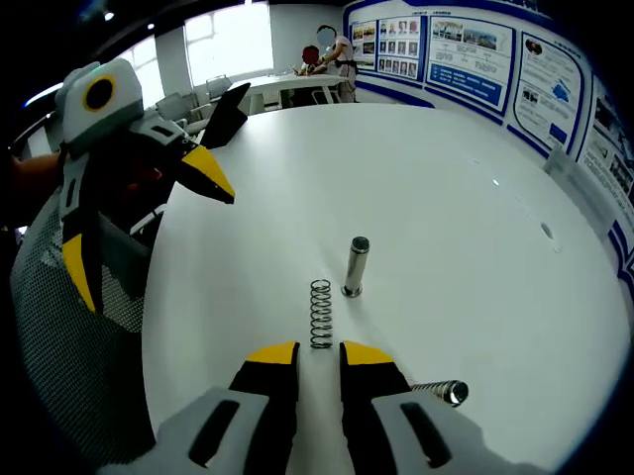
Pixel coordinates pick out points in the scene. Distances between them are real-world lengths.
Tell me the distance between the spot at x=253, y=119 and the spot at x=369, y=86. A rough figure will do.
350 cm
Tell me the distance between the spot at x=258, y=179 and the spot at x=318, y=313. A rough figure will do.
21 cm
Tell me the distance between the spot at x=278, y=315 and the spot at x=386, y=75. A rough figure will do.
360 cm
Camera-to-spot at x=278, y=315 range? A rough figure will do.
15 cm
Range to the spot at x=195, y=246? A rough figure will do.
19 cm
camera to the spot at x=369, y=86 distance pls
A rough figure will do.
283 cm
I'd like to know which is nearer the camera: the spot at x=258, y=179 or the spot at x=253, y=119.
the spot at x=258, y=179
